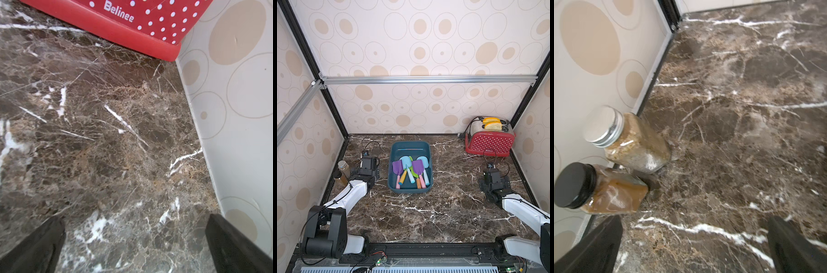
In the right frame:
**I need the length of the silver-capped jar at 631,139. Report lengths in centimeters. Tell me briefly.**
Roughly 12.0 cm at its longest.

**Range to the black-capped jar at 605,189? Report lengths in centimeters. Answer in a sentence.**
It's roughly 17.1 cm from the lens.

